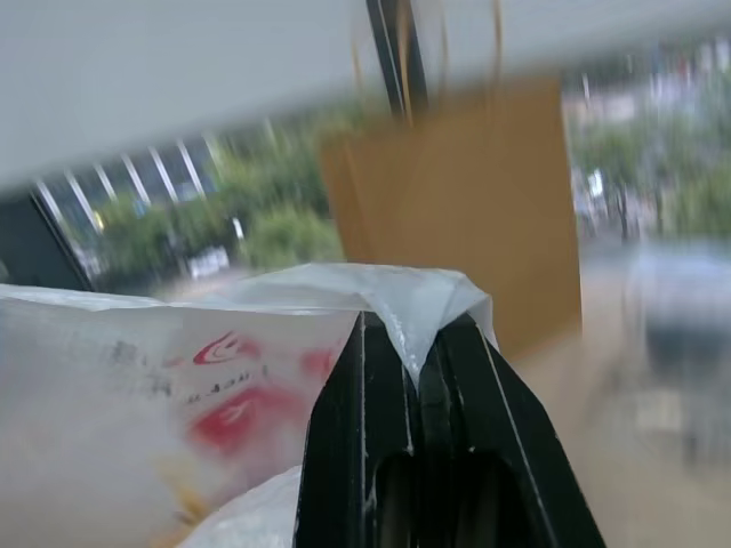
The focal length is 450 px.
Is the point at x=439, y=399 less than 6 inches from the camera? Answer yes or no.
yes

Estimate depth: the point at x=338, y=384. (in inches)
2.6 inches

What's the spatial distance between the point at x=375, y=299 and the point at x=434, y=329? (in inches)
0.5 inches

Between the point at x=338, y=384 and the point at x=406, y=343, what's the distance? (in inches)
0.5 inches

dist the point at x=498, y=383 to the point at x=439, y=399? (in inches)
0.4 inches

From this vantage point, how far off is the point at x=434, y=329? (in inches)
2.9 inches

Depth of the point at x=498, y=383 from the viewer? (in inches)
2.6 inches

